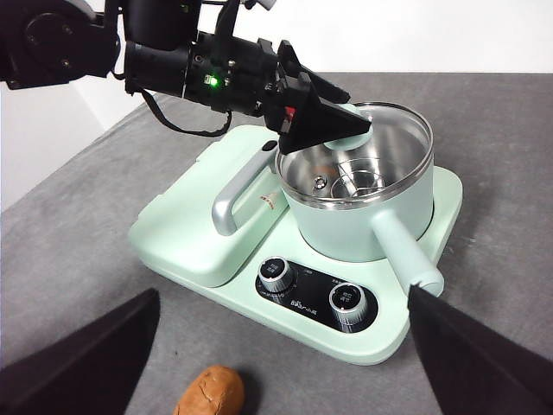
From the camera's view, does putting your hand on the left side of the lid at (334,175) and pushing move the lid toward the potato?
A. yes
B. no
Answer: B
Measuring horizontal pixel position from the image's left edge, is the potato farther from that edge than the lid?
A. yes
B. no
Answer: B
